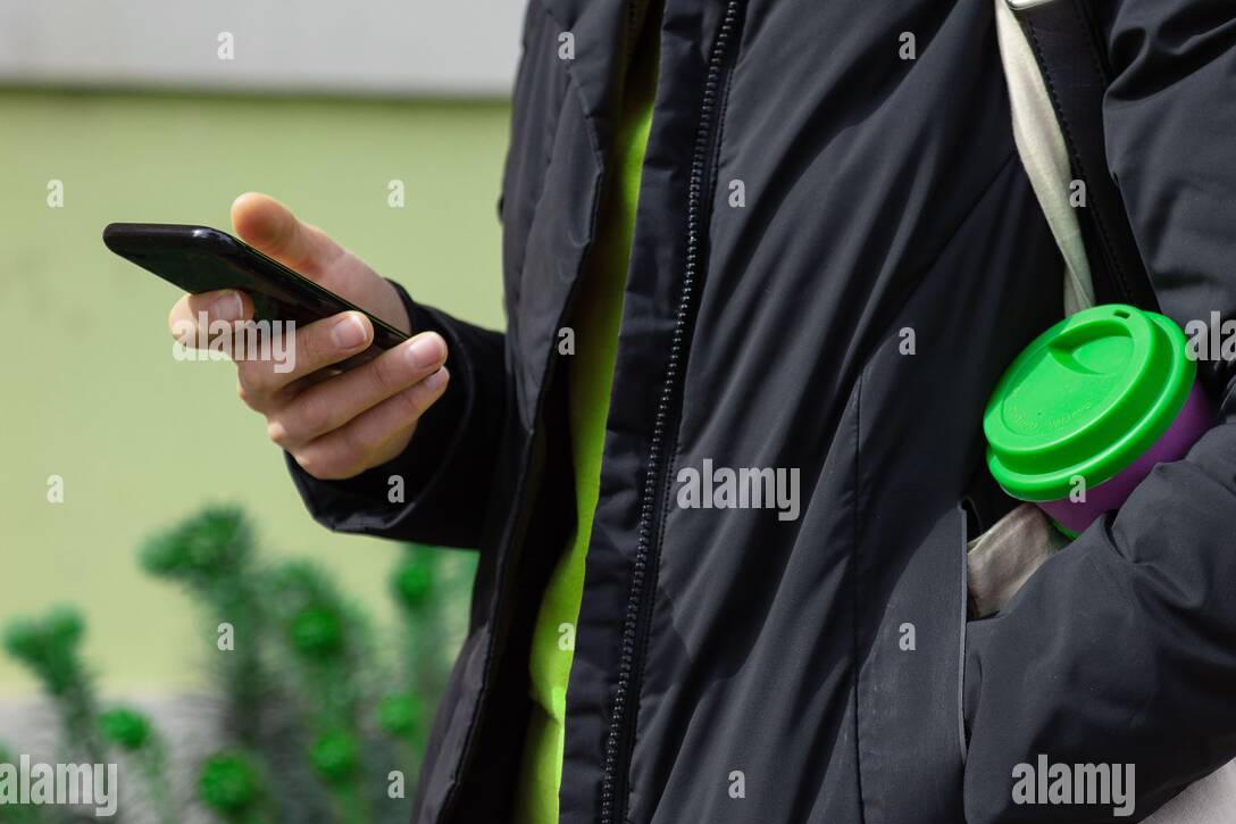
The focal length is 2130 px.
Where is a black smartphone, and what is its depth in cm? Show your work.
Pixel: (241, 274)
Edges: (105, 226), (403, 339)
Size in the image = sqrt((403 - 105)^2 + (339 - 226)^2) = 319 px
Actual size ≈ 13.3 cm
Depth = focal length * actual size / size in the image = 2130 * 13.3 / 319 = 88.8 cm
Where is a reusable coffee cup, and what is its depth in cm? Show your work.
Pixel: (1094, 412)
Edges: (1005, 491), (1180, 332)
Size in the image = sqrt((1180 - 1005)^2 + (491 - 332)^2) = 236 px
Actual size ≈ 9.1 cm
Depth = focal length * actual size / size in the image = 2130 * 9.1 / 236 = 82.1 cm
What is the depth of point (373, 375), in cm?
95.4
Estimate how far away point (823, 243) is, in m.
0.84
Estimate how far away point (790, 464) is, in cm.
84.2
